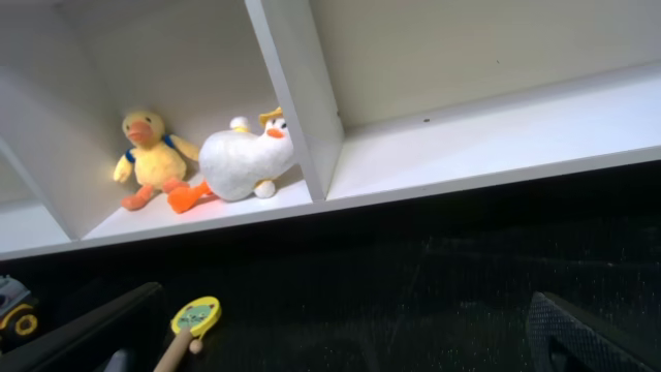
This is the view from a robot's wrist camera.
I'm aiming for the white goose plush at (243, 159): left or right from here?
Left, no doubt.
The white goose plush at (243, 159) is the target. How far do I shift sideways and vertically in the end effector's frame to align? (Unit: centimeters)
It's 9 cm left and 6 cm down in the gripper's frame.
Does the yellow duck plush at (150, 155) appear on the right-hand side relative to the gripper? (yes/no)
no
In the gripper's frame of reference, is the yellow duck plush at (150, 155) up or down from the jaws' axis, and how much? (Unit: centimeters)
The up/down move of the end effector in its own frame that lines it up with the yellow duck plush at (150, 155) is 10 cm down.
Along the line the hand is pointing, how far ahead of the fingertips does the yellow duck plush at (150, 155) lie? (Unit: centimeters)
Estimated 34 cm.
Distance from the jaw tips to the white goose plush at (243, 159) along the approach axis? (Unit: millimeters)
Looks like 240 mm.
